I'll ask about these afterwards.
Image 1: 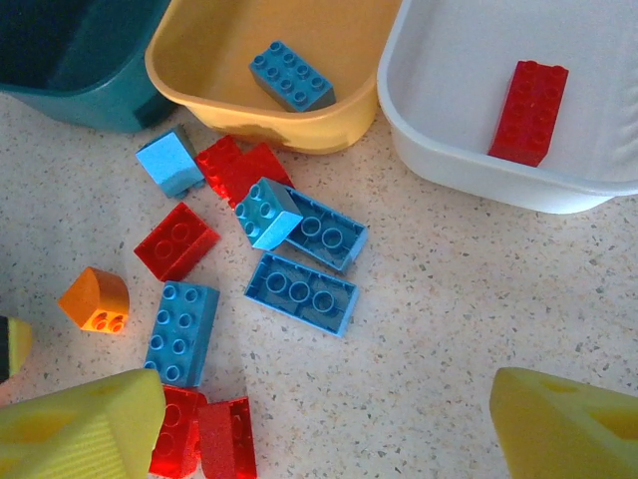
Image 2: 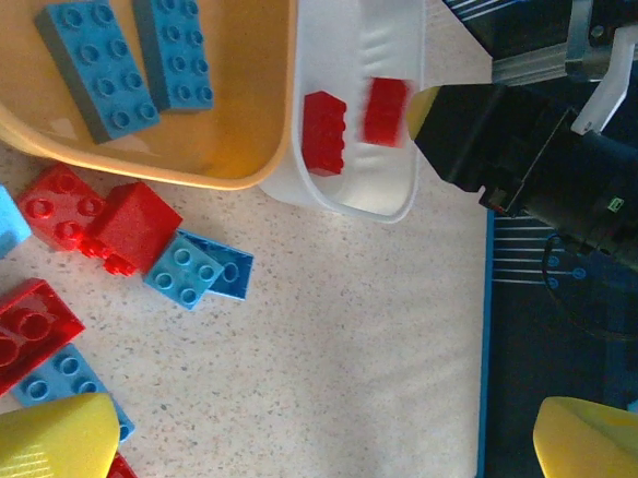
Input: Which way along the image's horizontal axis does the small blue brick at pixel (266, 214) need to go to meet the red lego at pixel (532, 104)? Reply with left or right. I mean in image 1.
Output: right
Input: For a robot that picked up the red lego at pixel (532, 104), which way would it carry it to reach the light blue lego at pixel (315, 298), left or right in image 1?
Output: left
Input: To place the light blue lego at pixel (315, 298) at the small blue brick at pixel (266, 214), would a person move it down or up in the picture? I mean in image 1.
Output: up
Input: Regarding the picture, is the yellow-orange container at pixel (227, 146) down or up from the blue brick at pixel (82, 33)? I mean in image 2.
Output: down
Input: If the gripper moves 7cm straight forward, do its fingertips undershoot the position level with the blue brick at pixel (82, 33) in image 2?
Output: yep
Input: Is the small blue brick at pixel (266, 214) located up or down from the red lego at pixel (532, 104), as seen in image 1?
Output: down
